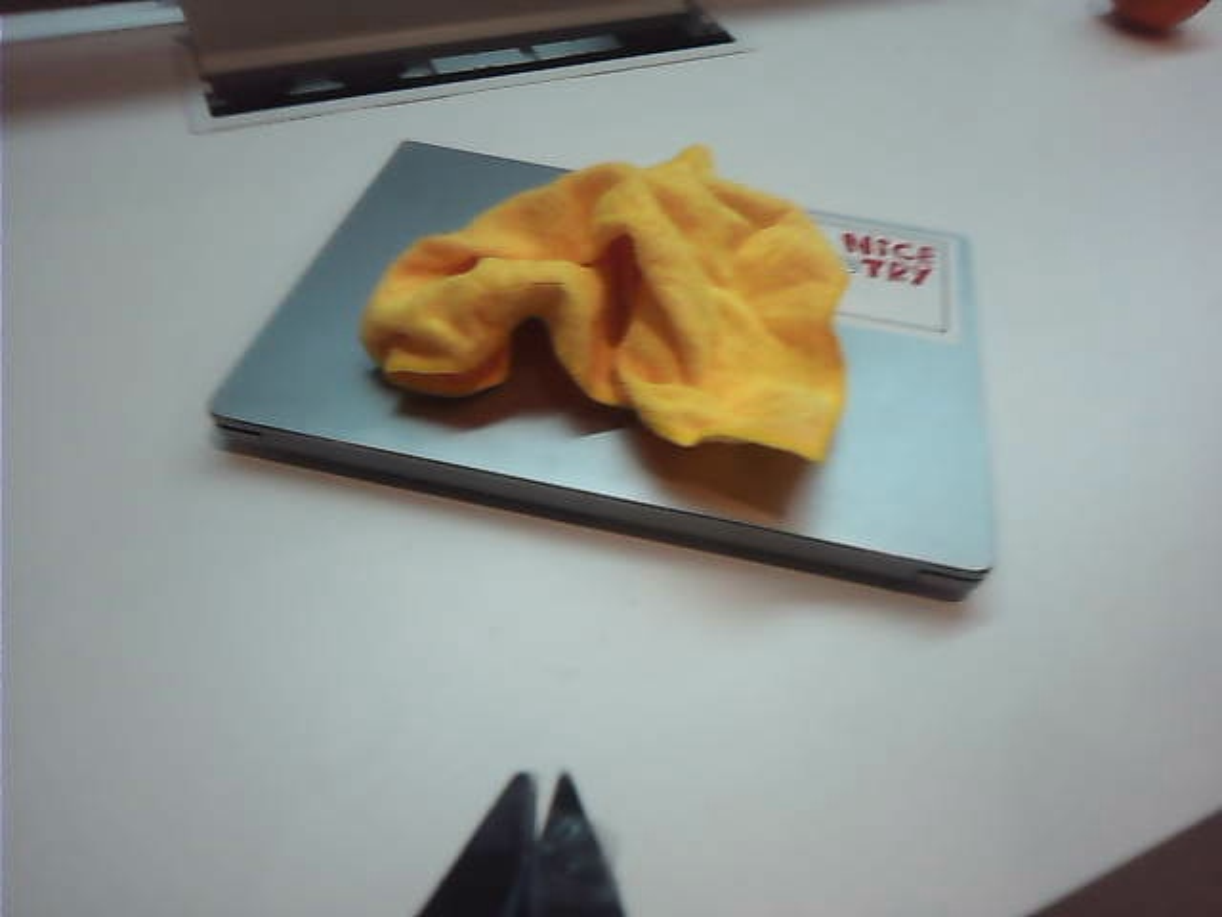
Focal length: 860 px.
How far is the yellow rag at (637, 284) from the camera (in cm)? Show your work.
True size: about 18.0 cm
Edge pixels: (420, 240), (832, 324)
Size in the image = sqrt((832 - 420)^2 + (324 - 240)^2) = 420 px
Distance = focal length * true size / size in the image = 860 * 18.0 / 420 = 36.9 cm
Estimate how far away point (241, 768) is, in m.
0.289
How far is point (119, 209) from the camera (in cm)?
48.2
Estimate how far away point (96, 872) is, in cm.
26.7
